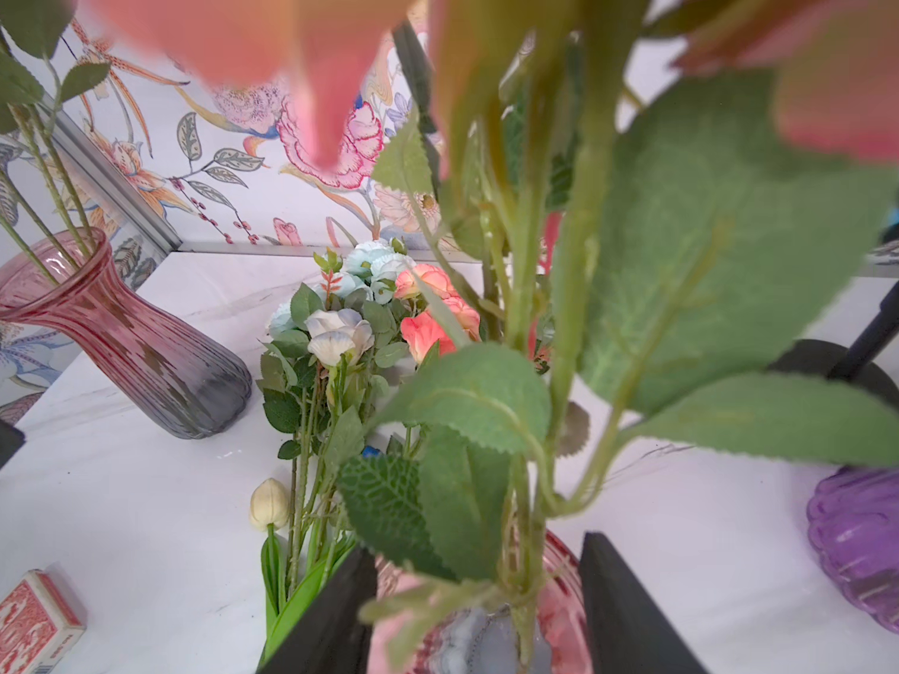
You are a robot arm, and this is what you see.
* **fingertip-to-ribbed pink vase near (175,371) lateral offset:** 31.7 cm to the left.
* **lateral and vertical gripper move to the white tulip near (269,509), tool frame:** 19.4 cm to the left and 20.8 cm down.
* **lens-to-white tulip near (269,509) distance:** 36.9 cm.
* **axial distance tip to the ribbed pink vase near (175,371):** 29.3 cm.
